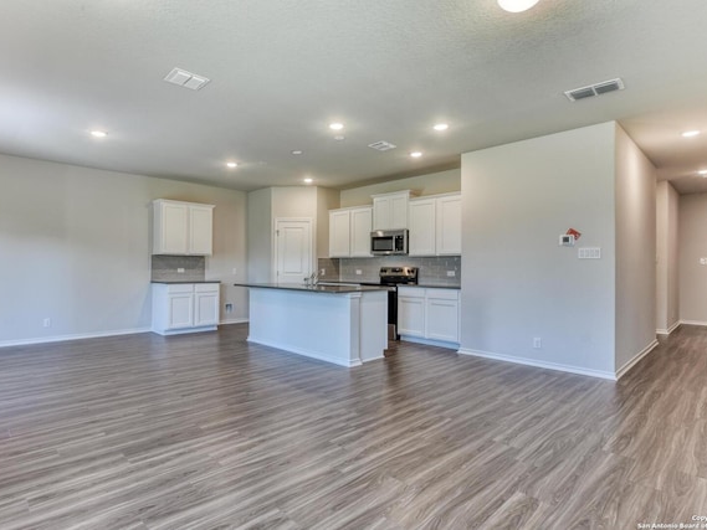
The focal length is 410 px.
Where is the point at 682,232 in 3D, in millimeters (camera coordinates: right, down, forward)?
(7010, -688, 8774)

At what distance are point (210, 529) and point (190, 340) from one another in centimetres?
496

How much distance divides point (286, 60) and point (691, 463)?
3850 mm

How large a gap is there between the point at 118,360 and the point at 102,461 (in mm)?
2937

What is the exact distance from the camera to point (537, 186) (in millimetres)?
4915

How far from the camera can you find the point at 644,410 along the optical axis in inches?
137

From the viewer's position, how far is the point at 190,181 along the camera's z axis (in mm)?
7743

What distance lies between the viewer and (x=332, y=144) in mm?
5297

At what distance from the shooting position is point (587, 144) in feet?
14.9

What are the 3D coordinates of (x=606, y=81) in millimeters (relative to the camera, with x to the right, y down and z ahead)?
(2100, -1526, 3405)

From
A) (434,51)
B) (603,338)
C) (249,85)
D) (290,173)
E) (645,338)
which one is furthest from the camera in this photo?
(290,173)

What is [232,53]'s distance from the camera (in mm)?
2985

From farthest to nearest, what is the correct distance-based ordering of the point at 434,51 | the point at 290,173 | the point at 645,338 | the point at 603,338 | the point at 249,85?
the point at 290,173, the point at 645,338, the point at 603,338, the point at 249,85, the point at 434,51

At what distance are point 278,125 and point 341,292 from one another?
202cm

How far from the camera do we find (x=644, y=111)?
4.08 metres

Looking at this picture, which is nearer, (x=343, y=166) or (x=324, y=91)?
(x=324, y=91)

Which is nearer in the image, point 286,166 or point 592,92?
point 592,92

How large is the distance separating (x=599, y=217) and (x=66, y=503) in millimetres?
5091

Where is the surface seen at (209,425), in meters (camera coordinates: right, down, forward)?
(-1.09, 1.21, 3.04)

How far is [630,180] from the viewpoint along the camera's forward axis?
16.3 feet

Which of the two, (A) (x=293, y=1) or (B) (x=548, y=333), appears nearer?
(A) (x=293, y=1)

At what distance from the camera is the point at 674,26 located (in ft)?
8.68

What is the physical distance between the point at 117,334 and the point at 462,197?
603 centimetres
